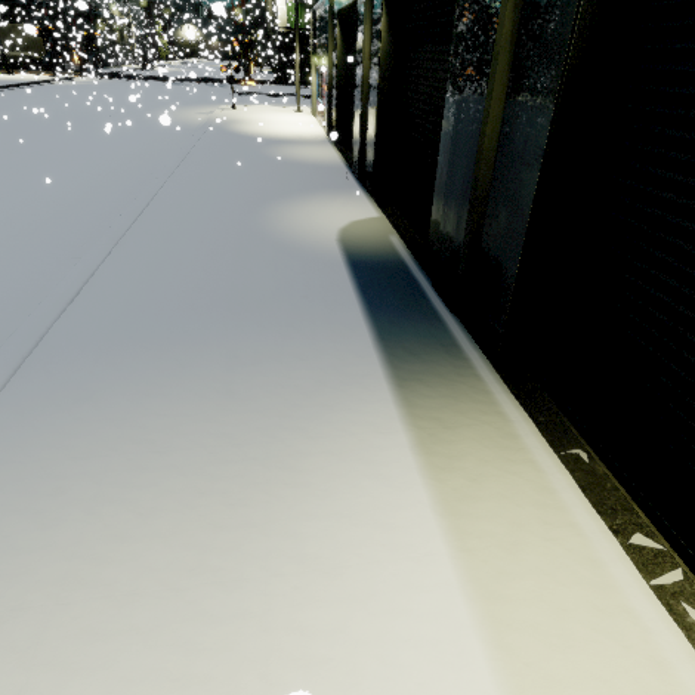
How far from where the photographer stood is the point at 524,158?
4.66 metres

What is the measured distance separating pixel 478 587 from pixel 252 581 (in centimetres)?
146

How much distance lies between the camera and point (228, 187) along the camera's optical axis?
11771mm

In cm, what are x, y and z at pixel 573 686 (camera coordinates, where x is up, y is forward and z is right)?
(-187, 263, 125)

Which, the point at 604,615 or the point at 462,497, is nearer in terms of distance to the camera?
the point at 604,615

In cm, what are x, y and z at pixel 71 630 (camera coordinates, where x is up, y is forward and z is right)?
(-162, 284, -158)

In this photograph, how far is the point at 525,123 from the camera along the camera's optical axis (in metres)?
4.59

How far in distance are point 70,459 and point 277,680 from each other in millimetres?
2457

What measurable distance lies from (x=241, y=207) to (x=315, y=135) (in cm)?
1132

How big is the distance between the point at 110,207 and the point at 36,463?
850 centimetres

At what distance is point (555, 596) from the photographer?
306 cm

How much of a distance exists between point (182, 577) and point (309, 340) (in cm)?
302

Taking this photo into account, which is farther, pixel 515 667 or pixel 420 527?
pixel 420 527

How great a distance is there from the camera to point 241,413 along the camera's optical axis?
451cm

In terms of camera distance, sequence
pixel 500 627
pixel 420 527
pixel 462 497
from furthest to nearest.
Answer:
pixel 462 497, pixel 420 527, pixel 500 627

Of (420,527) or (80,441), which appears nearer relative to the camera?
(420,527)

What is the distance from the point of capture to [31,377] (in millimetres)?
4891

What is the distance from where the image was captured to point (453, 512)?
11.8ft

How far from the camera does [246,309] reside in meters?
6.28

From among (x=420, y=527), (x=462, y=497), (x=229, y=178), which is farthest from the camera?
(x=229, y=178)

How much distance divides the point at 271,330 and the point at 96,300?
2.47 meters

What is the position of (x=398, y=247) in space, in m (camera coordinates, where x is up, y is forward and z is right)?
(1.82, 8.51, 0.94)

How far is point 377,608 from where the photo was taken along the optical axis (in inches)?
117
